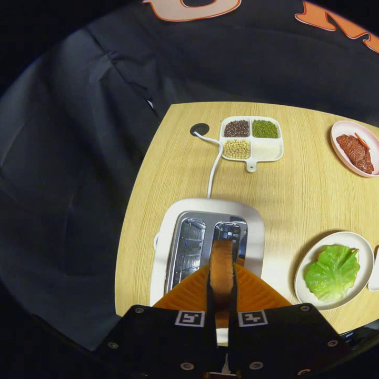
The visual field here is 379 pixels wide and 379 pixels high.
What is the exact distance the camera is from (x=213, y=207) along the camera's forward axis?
195 mm

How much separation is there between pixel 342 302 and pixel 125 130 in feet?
3.416

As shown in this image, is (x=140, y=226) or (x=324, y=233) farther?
(x=140, y=226)

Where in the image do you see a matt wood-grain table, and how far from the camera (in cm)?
(302, 200), 31.4 cm

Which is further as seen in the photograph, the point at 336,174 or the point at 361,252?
the point at 336,174

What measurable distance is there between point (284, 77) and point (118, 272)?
2.780 feet

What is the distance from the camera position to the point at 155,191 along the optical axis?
0.436m

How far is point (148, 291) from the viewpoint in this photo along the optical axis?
0.335 m

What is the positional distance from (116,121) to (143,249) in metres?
0.639

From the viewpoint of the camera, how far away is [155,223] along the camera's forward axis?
40.1 centimetres

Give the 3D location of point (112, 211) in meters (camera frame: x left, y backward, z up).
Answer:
(0.387, -0.800, -0.115)

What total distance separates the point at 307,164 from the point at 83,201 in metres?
0.810

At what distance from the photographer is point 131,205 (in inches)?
17.61

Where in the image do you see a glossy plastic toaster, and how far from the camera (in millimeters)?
(196, 211), 202 millimeters

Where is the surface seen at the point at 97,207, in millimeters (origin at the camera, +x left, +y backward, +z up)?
(429, -711, -85)

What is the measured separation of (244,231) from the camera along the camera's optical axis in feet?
0.563

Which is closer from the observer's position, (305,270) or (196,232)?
(196,232)

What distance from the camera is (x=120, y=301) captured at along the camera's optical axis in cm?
34.3

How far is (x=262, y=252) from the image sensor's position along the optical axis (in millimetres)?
155
